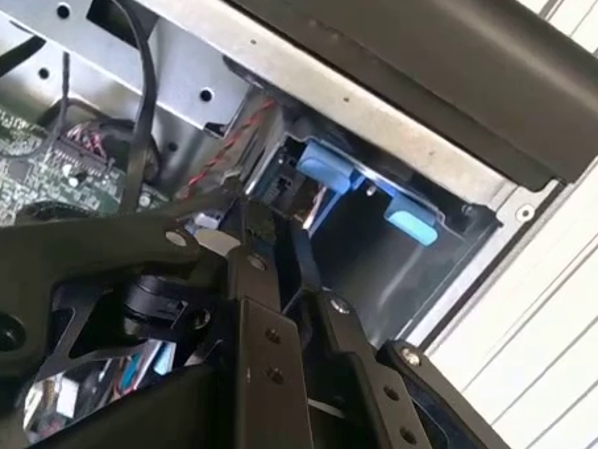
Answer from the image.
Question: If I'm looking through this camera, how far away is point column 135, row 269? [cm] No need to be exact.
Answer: 9 cm

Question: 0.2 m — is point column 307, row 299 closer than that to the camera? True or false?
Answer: True

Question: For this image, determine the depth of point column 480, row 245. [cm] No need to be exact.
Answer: 16 cm

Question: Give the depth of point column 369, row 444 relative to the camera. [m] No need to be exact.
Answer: 0.08 m

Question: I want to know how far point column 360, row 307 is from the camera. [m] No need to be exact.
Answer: 0.22 m

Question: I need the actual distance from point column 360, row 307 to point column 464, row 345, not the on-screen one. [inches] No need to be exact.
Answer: 7 in

